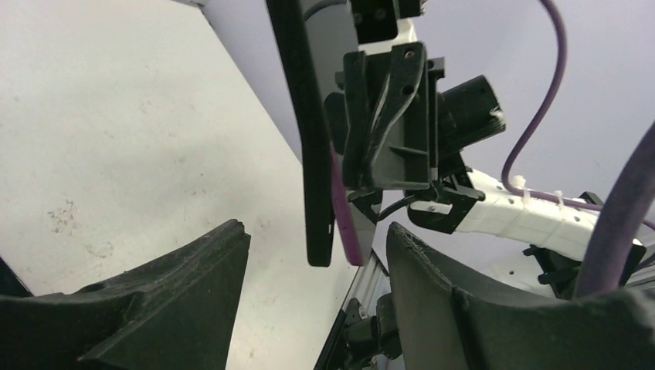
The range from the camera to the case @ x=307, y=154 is 5.5 inches.
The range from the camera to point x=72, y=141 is 14.5 inches.
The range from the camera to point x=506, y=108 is 26.9 inches.
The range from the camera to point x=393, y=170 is 7.8 inches.
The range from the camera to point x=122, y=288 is 2.9 inches.
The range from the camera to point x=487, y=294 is 2.7 inches.
